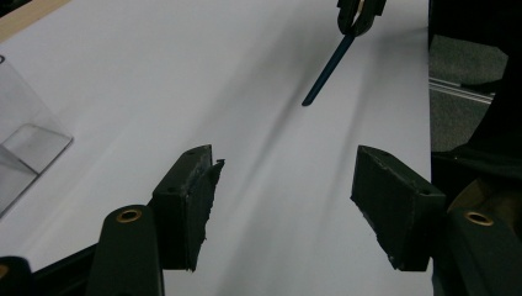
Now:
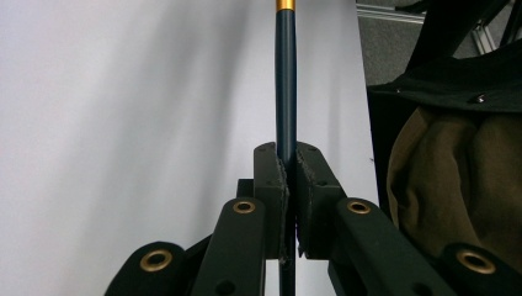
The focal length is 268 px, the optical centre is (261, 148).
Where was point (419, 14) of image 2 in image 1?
[487, 94]
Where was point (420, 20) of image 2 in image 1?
[487, 100]
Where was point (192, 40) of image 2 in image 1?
[284, 81]
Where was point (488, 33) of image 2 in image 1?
out of view
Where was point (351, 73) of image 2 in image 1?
[416, 130]
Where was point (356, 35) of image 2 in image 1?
[425, 100]
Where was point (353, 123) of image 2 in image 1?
hidden
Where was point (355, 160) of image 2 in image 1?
hidden
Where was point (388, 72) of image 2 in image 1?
[446, 144]
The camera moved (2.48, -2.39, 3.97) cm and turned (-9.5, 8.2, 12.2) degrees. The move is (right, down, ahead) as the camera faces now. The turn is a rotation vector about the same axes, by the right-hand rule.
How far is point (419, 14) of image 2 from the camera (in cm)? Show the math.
Match in image 1: (487, 94)
Lens distortion: small
Without the rotation = (487, 94) rotated by (9.5, -8.2, -12.2) degrees = (419, 12)
Parallax in y = 12 - 14 = -2 px, too small to triangulate
Estimated depth ~ 118.7 cm
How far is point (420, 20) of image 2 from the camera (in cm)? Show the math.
Match in image 1: (487, 100)
Lens distortion: small
Without the rotation = (487, 100) rotated by (9.5, -8.2, -12.2) degrees = (420, 18)
Parallax in y = 18 - 20 = -2 px, too small to triangulate
Estimated depth ~ 118.0 cm
